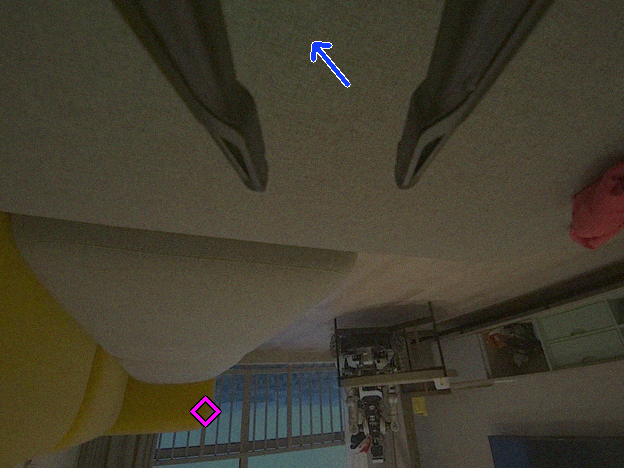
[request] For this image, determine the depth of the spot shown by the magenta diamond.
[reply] It's 219.3 cm away.
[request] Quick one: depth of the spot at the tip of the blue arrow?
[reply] It's 16.0 cm away.
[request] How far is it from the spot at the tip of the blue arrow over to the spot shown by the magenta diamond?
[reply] About 250.6 cm.
